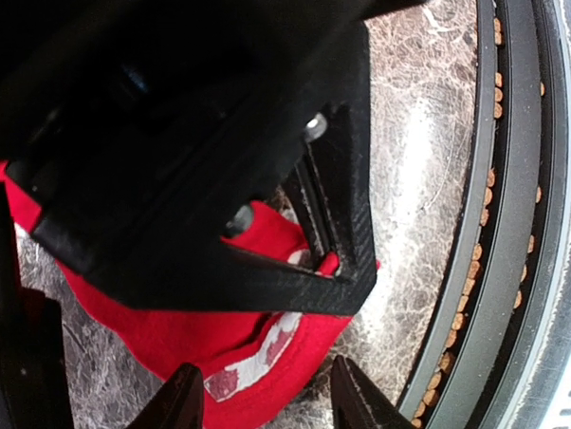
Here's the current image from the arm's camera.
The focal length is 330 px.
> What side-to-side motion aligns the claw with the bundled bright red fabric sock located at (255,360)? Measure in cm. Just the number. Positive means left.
0.3
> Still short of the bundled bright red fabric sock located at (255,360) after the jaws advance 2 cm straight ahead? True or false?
False
